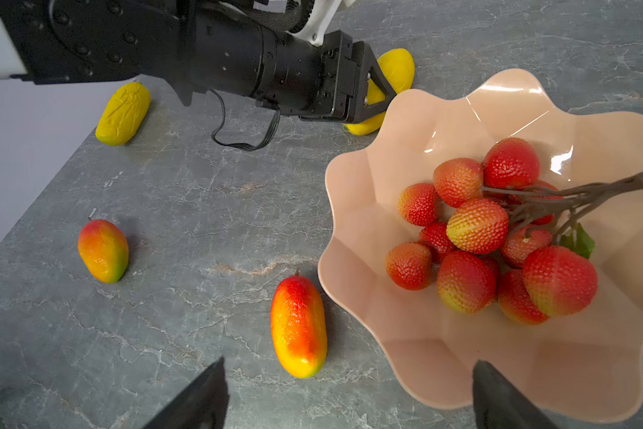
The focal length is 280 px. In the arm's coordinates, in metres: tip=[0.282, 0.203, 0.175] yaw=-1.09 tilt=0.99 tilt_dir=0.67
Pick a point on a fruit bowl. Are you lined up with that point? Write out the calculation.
Fruit bowl: pixel (570, 361)
Where the gripper would land if lowered straight down: (400, 379)
Error right in the image ≈ 0.109 m
Error up in the image ≈ 0.006 m
Image right, in the arm's axes = (cos(yaw), sin(yaw)) = (cos(-1.09), sin(-1.09)) = (0.462, -0.887)
Image up, in the arm's axes = (-sin(yaw), cos(yaw)) = (0.887, 0.462)
Move = error right * image right + error up * image up = 0.109 * (0.462, -0.887) + 0.006 * (0.887, 0.462) = (0.056, -0.094) m
New position = tip + move = (0.282, 0.203) + (0.056, -0.094) = (0.338, 0.109) m
Distance to move = sqrt(0.056^2 + (-0.094)^2) = 0.109 m
Lined up (within 0.02 m)? 0.109 >= 0.02, so no
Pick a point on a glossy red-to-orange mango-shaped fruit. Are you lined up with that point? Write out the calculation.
Glossy red-to-orange mango-shaped fruit: pixel (298, 312)
Where the gripper would land if lowered straight down: (400, 379)
Error right in the image ≈ -0.074 m
Error up in the image ≈ 0.046 m
Image right, in the arm's axes = (cos(yaw), sin(yaw)) = (cos(-1.09), sin(-1.09)) = (0.462, -0.887)
Image up, in the arm's axes = (-sin(yaw), cos(yaw)) = (0.887, 0.462)
Move = error right * image right + error up * image up = -0.074 * (0.462, -0.887) + 0.046 * (0.887, 0.462) = (0.007, 0.087) m
New position = tip + move = (0.282, 0.203) + (0.007, 0.087) = (0.289, 0.290) m
Distance to move = sqrt(0.007^2 + 0.087^2) = 0.087 m
Lined up (within 0.02 m)? 0.087 >= 0.02, so no
